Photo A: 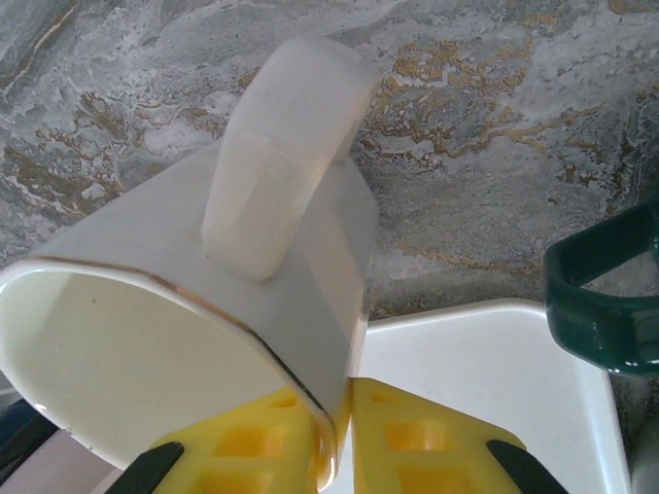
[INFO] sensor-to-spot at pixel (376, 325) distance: 18.5 cm.
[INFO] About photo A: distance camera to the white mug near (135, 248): 7.0 cm.
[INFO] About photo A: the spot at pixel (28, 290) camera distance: 8.2 cm.
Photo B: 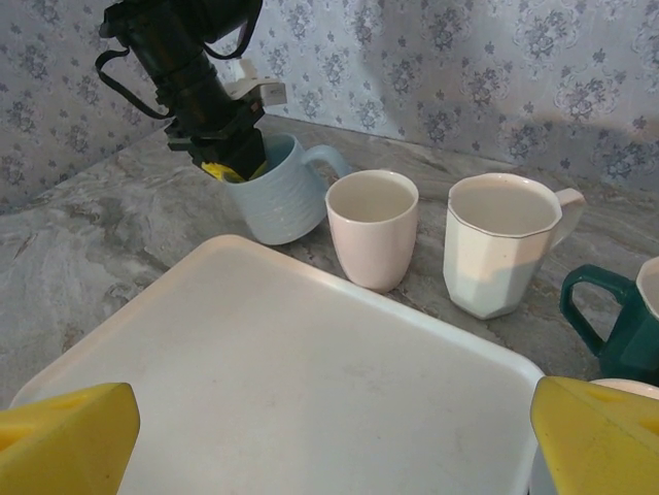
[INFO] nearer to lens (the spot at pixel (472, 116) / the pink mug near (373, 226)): The pink mug near (373, 226).
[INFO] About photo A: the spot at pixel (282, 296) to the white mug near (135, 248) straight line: 2.7 cm.
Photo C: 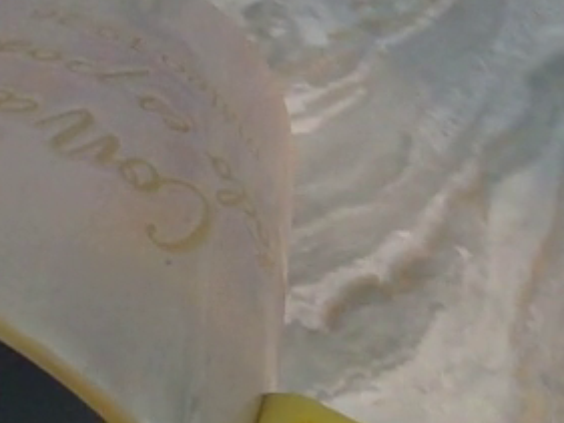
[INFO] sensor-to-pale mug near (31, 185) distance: 7.9 cm.
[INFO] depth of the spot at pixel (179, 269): 8.5 cm.
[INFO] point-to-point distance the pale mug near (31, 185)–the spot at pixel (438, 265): 26.1 cm.
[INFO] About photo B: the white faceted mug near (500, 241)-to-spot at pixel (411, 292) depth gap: 11.1 cm.
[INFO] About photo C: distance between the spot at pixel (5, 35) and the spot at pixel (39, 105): 2.0 cm.
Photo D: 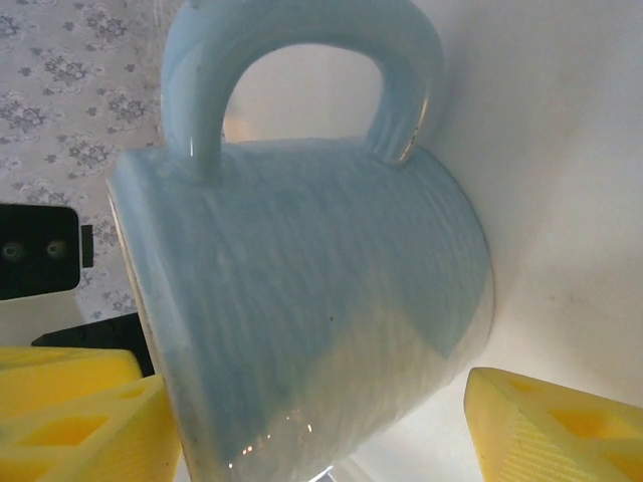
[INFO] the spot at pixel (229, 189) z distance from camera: 7.7 cm.
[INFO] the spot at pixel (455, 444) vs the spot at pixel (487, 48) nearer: The spot at pixel (487, 48).
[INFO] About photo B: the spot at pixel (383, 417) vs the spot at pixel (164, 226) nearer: The spot at pixel (383, 417).
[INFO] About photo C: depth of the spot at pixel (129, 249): 8.1 cm.
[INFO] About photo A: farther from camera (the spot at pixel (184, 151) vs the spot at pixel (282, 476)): The spot at pixel (184, 151).
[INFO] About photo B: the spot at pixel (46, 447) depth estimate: 6.6 cm.
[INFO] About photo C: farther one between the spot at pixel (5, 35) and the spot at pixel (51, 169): The spot at pixel (5, 35).
